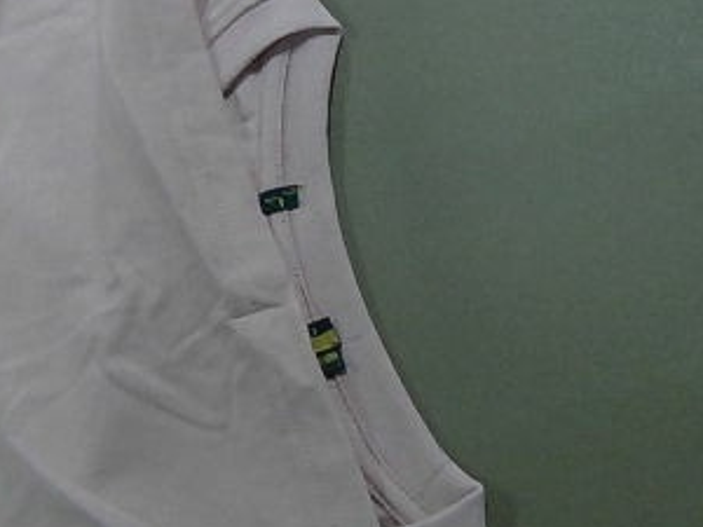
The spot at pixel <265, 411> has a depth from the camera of 330 millimetres.
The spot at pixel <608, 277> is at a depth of 306 millimetres.
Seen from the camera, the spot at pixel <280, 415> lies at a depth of 328 millimetres.
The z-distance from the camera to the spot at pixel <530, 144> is 321 millimetres.
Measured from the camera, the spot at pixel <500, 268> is 317 millimetres away.
